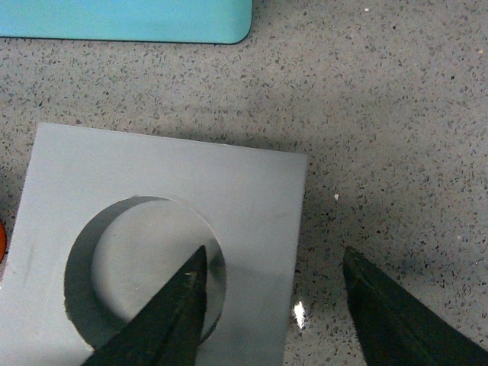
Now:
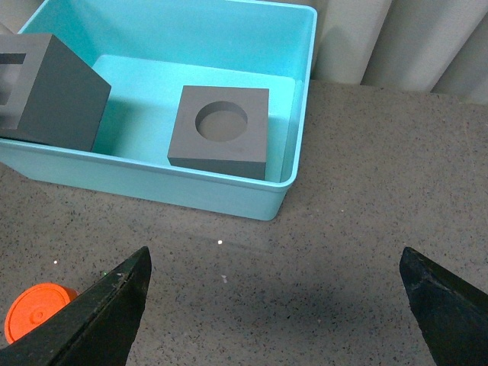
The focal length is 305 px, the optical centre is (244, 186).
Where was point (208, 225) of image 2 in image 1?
[134, 66]
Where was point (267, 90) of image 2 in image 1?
out of view
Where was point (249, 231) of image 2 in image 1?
[206, 66]
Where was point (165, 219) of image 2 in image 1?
[58, 66]
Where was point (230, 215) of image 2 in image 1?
[170, 43]
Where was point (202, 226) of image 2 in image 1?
[124, 69]
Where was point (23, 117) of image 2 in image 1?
out of view
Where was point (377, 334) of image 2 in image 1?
[430, 204]
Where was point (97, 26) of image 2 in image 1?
out of view
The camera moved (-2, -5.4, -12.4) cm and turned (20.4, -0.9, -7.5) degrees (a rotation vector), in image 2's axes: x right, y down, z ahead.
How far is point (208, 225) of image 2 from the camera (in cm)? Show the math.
Same point in image 1: (134, 66)
Lens distortion: small
Corrected for the turn = (134, 66) rotated by (-20.4, 0.9, 7.5) degrees = (156, 169)
Shift in y = 169 - 225 = -56 px
Pixels from centre = 169 - 186 = -17 px
Depth = (focal length * move down - pixels from centre * move ahead) / shift = (305 * (-5.4) - (-17) * (-12.4)) / (-56) = (-1647 - 210.8) / (-56) = -1857.8 / (-56) = 33.2 cm
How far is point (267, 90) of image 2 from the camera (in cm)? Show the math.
Same point in image 1: out of view, so can't triangulate
Depth by eye: about 31.1 cm
